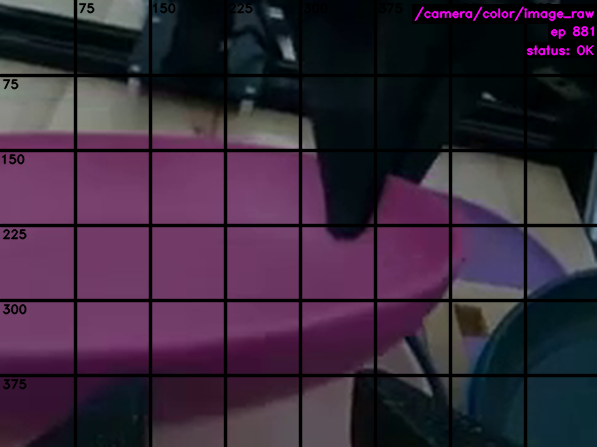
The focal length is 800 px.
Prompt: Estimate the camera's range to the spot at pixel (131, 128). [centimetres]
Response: About 70.6 cm.

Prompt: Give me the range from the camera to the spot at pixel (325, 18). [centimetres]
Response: About 23.5 cm.

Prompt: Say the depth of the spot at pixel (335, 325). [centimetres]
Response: About 13.6 cm.

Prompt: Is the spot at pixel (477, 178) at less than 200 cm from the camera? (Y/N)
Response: Y.

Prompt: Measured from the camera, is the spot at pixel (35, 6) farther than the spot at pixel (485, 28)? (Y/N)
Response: Y.

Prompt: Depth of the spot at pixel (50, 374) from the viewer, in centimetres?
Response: About 11.4 cm.

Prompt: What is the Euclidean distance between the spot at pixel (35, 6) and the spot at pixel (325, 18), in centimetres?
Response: About 69.4 cm.

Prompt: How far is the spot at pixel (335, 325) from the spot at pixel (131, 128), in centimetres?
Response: About 59.9 cm.

